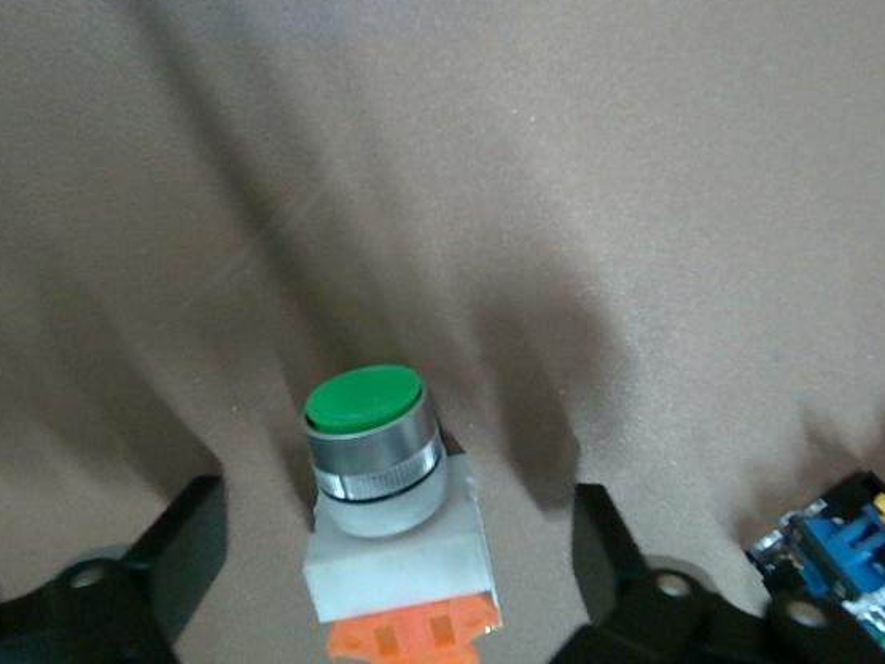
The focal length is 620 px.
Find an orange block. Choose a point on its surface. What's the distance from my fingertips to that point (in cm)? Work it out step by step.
Where the fingertips would meet: at (400, 522), depth ≈ 16.4 cm
Orange block: at (432, 632), depth ≈ 12.7 cm
Forward = object depth − fingertip depth = 12.7 − 16.4 = -3.7 cm
Right of the fingertips ≈ 0.9 cm
Down from the fingertips ≈ 0.9 cm
Total distance = √(forward² + right² + down²) = √((-3.7)² + 0.9² + 0.9²) = 3.9 cm
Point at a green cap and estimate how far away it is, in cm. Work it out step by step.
Pixel: (362, 400)
Opposite edges: (306, 414), (422, 385)
Size in pixels = √((422 − 306)² + (414 − 385)²) = 120 px
Physical size ≈ 2.4 cm
Depth = focal length × physical size ÷ size in pixels = 620 × 2.4 ÷ 120 = 12.4 cm
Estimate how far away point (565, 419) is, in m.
0.147
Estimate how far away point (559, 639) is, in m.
0.168
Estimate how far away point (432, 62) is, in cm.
12.0
